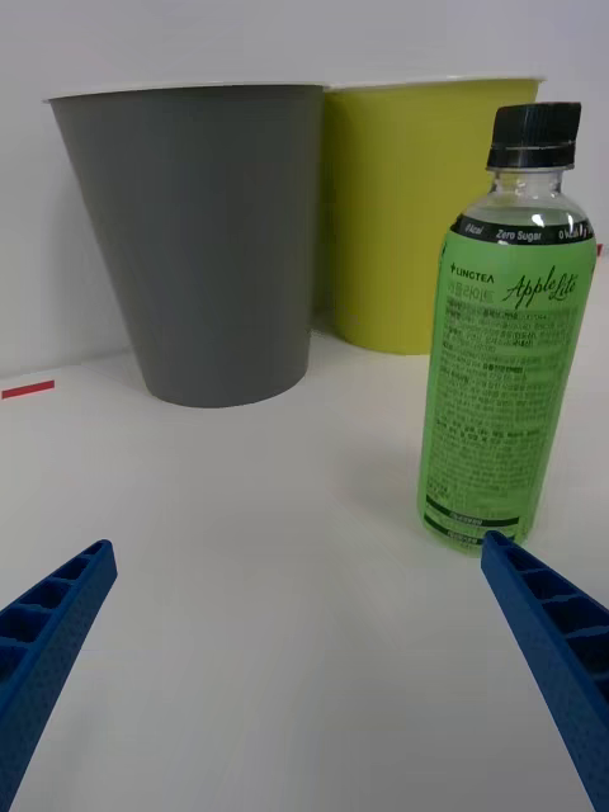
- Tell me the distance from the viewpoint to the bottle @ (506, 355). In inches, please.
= 8.1
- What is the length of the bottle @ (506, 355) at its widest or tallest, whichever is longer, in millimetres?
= 198
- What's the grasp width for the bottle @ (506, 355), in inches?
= 2.4
